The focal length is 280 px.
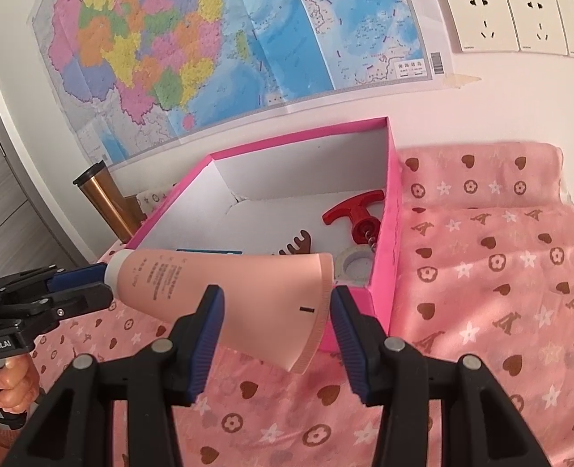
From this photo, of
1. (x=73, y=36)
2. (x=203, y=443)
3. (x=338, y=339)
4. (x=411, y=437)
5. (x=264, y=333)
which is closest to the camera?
(x=411, y=437)

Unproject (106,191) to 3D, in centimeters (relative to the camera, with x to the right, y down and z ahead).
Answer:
(-39.0, -8.9, 49.9)

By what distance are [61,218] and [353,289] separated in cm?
162.4

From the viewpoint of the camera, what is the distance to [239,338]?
0.409ft

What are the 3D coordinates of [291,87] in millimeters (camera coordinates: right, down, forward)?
(8, -203, 346)

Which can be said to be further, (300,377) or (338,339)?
(300,377)

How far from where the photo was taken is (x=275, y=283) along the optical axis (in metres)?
0.127

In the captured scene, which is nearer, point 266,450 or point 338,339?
point 338,339

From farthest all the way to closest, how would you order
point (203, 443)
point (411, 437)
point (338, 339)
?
point (203, 443)
point (338, 339)
point (411, 437)

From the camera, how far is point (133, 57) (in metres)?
0.386

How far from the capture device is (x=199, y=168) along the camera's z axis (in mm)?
414

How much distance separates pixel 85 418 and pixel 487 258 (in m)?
0.307

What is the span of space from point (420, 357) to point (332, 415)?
15.3 cm

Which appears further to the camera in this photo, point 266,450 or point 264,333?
point 266,450

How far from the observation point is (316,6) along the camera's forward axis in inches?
10.00

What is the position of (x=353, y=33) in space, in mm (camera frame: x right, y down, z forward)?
(84, -242, 265)

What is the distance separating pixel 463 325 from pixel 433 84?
27.5cm

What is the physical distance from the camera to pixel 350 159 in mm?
352

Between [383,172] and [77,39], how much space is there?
2.399 ft

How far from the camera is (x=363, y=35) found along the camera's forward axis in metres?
0.262

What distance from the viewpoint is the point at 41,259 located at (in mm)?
1039

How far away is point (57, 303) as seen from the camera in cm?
12.3

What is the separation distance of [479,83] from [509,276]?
0.229 metres
